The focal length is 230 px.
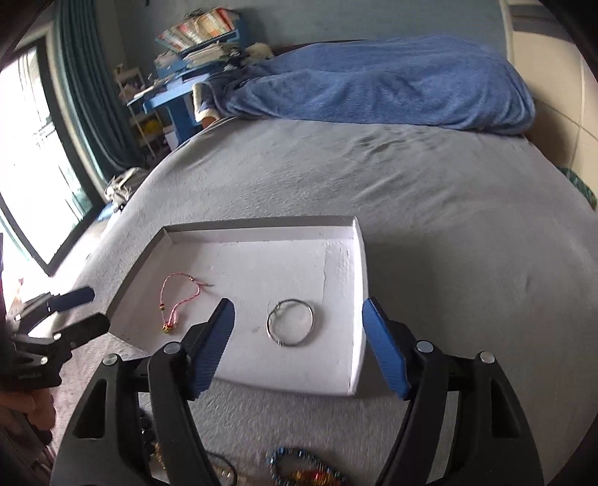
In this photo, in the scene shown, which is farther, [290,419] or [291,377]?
[291,377]

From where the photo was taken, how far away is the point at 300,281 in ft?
0.812

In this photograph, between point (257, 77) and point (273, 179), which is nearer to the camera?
point (273, 179)

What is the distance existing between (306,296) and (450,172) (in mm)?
379

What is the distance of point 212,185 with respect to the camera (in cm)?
46.6

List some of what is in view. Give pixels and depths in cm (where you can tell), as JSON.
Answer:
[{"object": "window", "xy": [29, 179]}, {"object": "pink cord bracelet", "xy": [178, 299]}, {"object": "blue blanket", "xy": [373, 93], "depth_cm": 63.1}, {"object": "silver wire bangle", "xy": [290, 322]}, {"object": "colourful beaded bracelet", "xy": [302, 469]}, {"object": "white shallow tray", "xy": [347, 378]}]

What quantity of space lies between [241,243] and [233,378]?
0.180m

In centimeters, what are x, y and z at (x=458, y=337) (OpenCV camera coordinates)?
(15.4, 8.7, 16.7)

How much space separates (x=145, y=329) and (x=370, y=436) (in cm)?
27.0

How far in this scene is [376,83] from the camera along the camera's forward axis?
61.6cm

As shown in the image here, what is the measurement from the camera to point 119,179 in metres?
1.314

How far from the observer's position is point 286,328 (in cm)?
21.1

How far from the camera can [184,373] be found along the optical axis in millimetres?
61

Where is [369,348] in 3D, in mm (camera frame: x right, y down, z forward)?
(65, 92, 184)

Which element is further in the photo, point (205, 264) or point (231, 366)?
point (205, 264)

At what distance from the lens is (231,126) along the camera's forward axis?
769 millimetres

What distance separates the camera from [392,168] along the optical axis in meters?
0.398

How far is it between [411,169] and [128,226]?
0.597 metres
